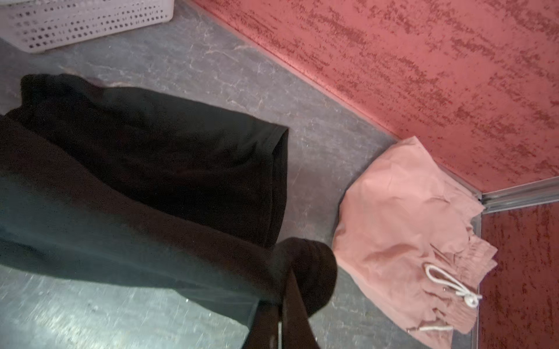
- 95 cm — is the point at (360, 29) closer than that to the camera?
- Yes.
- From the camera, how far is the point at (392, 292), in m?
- Its depth is about 0.313 m.
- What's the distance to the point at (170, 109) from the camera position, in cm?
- Roughly 36.8 cm.
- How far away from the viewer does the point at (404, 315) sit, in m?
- Roughly 0.317 m.
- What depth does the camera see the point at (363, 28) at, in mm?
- It's about 378 mm away.
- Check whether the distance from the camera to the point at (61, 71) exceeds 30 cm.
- Yes.
